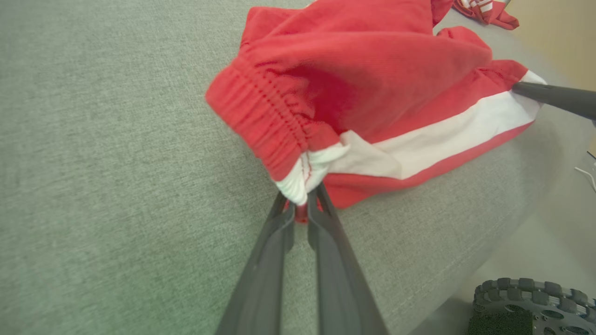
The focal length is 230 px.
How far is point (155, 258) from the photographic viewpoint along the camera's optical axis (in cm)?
9.9

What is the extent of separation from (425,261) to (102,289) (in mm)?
168

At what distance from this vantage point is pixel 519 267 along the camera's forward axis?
528mm

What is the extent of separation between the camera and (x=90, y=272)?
3.57 inches

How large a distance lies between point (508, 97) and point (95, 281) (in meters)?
0.339

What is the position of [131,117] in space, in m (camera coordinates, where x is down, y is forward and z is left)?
(-0.033, 0.126, 0.093)

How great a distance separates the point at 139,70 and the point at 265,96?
11.9 centimetres

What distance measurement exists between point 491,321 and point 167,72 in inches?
23.06

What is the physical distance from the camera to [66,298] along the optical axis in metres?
0.085

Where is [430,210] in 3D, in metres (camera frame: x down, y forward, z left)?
(0.023, 0.156, -0.093)

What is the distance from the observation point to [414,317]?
0.126m

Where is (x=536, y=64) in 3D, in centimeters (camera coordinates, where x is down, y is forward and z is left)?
(-18.6, 34.8, -39.4)

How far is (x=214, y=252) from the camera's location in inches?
4.17

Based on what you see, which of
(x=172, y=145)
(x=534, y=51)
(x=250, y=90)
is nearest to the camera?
(x=250, y=90)

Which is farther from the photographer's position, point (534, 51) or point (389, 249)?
point (534, 51)

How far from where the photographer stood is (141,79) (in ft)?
0.459

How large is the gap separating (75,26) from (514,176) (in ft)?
1.238

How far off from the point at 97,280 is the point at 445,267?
186mm

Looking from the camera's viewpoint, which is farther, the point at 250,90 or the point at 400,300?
the point at 400,300

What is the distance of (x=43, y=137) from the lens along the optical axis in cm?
11.0

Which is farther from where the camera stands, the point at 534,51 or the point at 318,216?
the point at 534,51

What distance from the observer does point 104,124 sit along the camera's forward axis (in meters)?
0.120

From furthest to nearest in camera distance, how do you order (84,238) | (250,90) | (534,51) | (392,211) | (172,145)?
(534,51)
(392,211)
(172,145)
(84,238)
(250,90)
